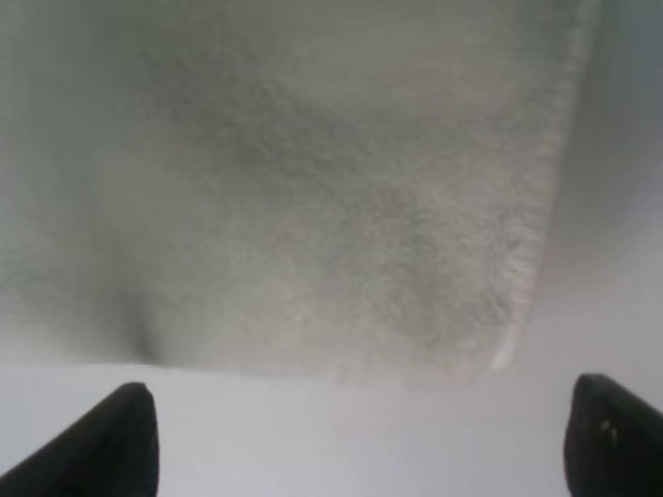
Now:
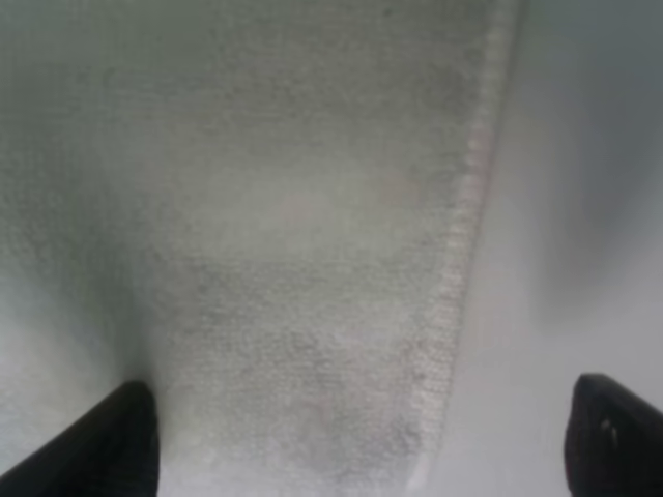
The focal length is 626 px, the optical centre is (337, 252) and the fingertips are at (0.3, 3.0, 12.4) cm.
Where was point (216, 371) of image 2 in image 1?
[316, 221]
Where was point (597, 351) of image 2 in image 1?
out of view
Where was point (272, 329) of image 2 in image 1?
[373, 182]
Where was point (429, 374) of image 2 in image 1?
[524, 241]
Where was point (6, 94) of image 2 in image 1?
out of view
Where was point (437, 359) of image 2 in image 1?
[533, 226]
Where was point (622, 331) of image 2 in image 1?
out of view
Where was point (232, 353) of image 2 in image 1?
[333, 203]
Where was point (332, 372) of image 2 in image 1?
[427, 233]
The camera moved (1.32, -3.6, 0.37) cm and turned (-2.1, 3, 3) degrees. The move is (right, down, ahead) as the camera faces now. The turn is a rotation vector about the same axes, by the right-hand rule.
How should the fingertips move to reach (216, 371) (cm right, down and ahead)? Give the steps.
In image 1: (316, 221)
Lens distortion: small
With the camera's turn undone = (316, 221) rotated by (2.1, -3, -3) degrees = (281, 200)
Parallax in y = 200 - 371 = -171 px
Pixels from centre = 200 - 252 = -52 px
Depth = (focal length * move down - pixels from centre * move ahead) / parallax = (626 * (-3.6) - (-52) * 0.37) / (-171) = (-2253.6 - (-19.24)) / (-171) = -2234.36 / (-171) = 13.1 cm
Right of the camera = (x - centre x) * depth / focal length = (216 - 337) * 13.1 / 626 = -2.5 cm
Down from the camera = (y - centre y) * depth / focal length = (371 - 252) * 13.1 / 626 = 2.5 cm
Offset = (right, down, depth) - fingertips = (-2.5, 2.5, 13.1) - (0.3, 3.0, 12.4) = (-2.8, -0.5, 0.7) cm
Between the fingers? maybe
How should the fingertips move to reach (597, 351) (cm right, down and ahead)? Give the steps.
In image 1: out of view, so can't triangulate
Depth by eye: about 13.6 cm
Right of the camera = (x - centre x) * depth / focal length = (597 - 337) * 13.6 / 626 = 5.6 cm
Down from the camera = (y - centre y) * depth / focal length = (351 - 252) * 13.6 / 626 = 2.2 cm
Offset = (right, down, depth) - fingertips = (5.6, 2.2, 13.6) - (0.3, 3.0, 12.4) = (5.3, -0.8, 1.2) cm
Between the fingers? no
